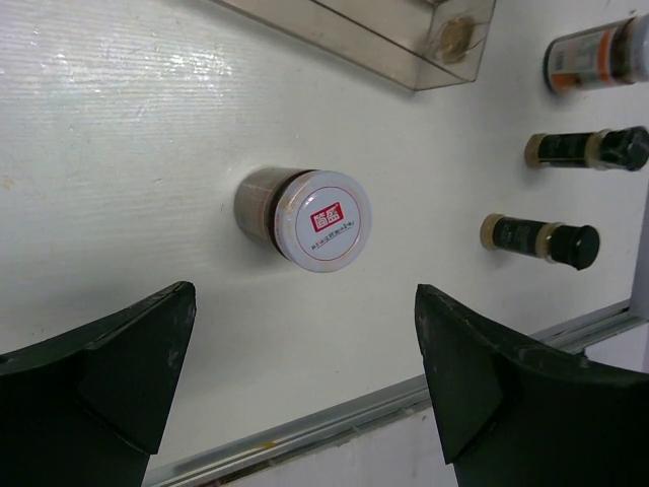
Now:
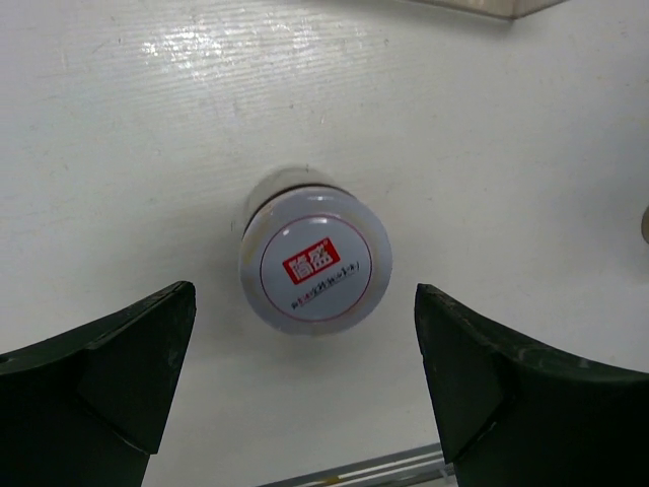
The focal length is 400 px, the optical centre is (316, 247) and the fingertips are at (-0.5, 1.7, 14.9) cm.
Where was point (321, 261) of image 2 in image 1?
[333, 217]
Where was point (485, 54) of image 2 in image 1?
[399, 109]
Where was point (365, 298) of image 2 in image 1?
[354, 247]
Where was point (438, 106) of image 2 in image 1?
[370, 138]
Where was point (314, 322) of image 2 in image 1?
[323, 260]
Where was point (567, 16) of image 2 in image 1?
[445, 96]
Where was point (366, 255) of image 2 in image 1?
[358, 216]
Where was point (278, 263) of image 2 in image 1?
[307, 216]
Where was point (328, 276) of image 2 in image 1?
[335, 228]
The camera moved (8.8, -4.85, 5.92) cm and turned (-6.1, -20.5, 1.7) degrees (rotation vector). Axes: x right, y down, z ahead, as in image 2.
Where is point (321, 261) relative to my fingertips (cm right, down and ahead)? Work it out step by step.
Same point in image 1: (333, 217)
Lens distortion: small
Without the rotation = (333, 217) rotated by (6.1, 20.5, -1.7) degrees = (485, 166)
Parallax in x = 485 − 321 = 164 px
Pixels from centre = 485 − 316 = 169 px
Depth = (focal length × move right − pixels from centre × move ahead) / parallax = (400 × 8.8 − 169 × 5.92) / 164 = (3520 − 1000.48) / 164 = 2519.52 / 164 = 15.4 cm
Right of the camera = (x − centre x) × depth / focal length = (321 − 316) × 15.4 / 400 = 0.2 cm
Down from the camera = (y − centre y) × depth / focal length = (261 − 247) × 15.4 / 400 = 0.5 cm
Offset = (right, down, depth) − fingertips = (0.2, 0.5, 15.4) − (-0.5, 1.7, 14.9) = (0.7, -1.2, 0.5) cm
If I closed now, would that point be between the fingertips? maybe
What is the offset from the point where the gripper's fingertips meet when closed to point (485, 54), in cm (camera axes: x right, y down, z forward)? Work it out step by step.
Same point in image 1: (399, 109)
Lens distortion: small
Without the rotation = (399, 109) rotated by (6.1, 20.5, -1.7) degrees = (571, 27)
Parallax in x = 571 − 485 = 86 px
Pixels from centre = 571 − 316 = 255 px
Depth = (focal length × move right − pixels from centre × move ahead) / parallax = (400 × 8.8 − 255 × 5.92) / 86 = (3520 − 1509.6) / 86 = 2010.4 / 86 = 23.4 cm
Right of the camera ≈ 10.0 cm
Down from the camera ≈ -11.5 cm
Offset = (right, down, depth) − fingertips = (10.0, -11.5, 23.4) − (-0.5, 1.7, 14.9) = (10.5, -13.2, 8.5) cm
If I closed now, would that point be between the fingertips? no
